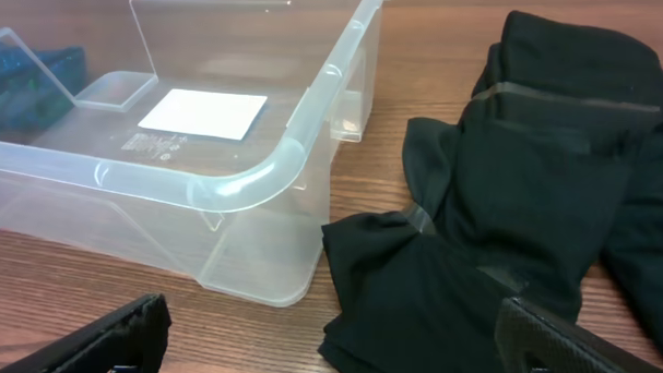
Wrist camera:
[request] What's the camera's distance to pixel 105,263, in centimetres? Return JSON.
[reply] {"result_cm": 26.7}
[request] how far is pixel 105,263 from pixel 409,244 in real life
Report lengths in centimetres. Return JSON.
[reply] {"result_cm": 22.6}
[request] Pixel 220,71 from pixel 106,82, distance, in centimetres? Return JSON.
[reply] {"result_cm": 15.1}
[request] Measure the straight-line distance from pixel 595,62 to pixel 513,344. Report lengths in centimetres. Return JSON.
[reply] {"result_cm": 34.0}
[request] How far back from the lens is pixel 409,244, in centimetres? Return JSON.
[reply] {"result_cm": 21.7}
[request] Say how much deeper pixel 106,82 sits than pixel 595,62. Report lengths in centimetres. Return JSON.
[reply] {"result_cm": 11.5}
